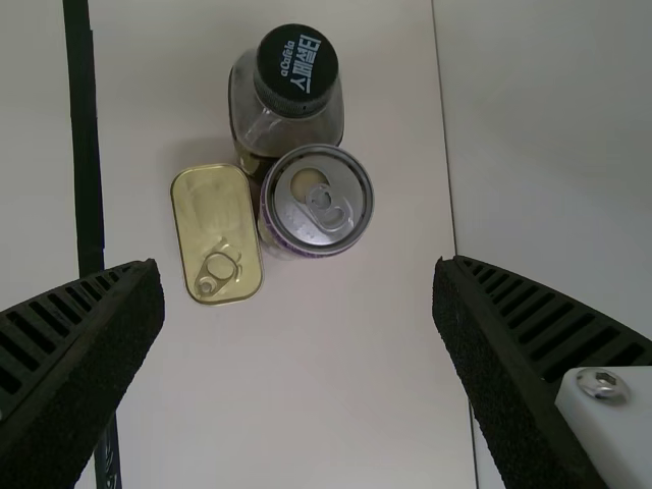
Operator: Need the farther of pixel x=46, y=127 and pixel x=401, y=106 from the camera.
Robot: Pixel x=401, y=106.
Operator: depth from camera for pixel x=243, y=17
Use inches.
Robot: ~13.6 inches.
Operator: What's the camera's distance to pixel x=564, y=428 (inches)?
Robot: ~2.3 inches.
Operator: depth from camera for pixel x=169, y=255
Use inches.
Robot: ~12.7 inches.
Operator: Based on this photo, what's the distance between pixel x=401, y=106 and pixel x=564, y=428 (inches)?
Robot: ~13.7 inches.
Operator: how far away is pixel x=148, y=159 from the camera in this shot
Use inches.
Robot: ~12.8 inches.
